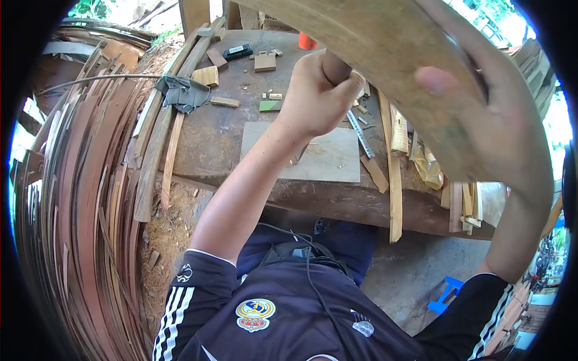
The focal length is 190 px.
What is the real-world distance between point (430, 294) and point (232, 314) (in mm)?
1709

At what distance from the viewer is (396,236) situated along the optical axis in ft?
1.45

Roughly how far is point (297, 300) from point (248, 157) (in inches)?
9.55

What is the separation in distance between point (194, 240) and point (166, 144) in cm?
37.0

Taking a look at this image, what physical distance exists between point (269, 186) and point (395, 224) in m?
0.39

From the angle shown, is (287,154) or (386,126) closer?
(287,154)

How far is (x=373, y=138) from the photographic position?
0.51m

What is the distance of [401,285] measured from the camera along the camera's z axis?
109.9 cm

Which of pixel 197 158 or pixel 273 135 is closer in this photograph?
pixel 273 135

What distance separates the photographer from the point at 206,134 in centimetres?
47.4

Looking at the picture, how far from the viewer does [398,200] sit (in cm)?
45.8

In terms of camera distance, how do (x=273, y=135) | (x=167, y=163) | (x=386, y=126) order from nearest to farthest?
(x=273, y=135) → (x=167, y=163) → (x=386, y=126)

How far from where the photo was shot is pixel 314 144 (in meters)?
0.47

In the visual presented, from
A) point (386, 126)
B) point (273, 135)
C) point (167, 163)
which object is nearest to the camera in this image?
point (273, 135)

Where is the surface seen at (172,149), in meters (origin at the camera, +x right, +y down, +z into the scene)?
(-0.341, -0.106, 0.439)

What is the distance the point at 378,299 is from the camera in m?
1.06

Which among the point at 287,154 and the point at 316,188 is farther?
the point at 316,188

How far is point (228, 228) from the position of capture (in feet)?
0.81

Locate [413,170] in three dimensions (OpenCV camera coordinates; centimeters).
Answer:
(39.1, -5.0, 50.5)

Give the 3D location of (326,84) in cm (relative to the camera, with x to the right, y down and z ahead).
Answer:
(3.5, -10.2, 16.4)

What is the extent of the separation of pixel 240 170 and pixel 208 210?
0.269ft

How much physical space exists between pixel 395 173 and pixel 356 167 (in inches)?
5.23

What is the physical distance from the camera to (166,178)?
0.42 metres
